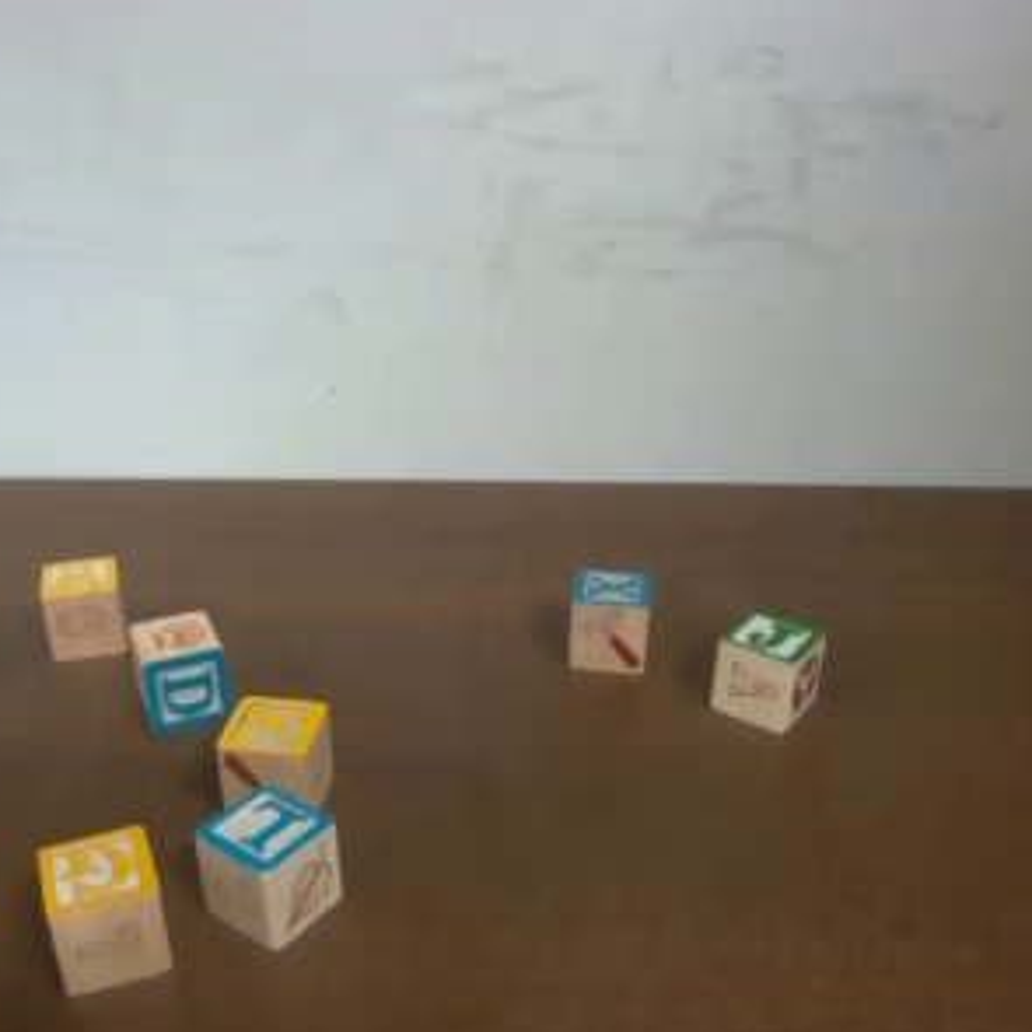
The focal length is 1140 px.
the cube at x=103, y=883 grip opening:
2.9 cm
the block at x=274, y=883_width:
4.6 cm
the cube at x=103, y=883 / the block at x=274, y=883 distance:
4.7 cm
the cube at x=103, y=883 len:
4.1 cm
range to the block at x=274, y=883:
32.1 cm
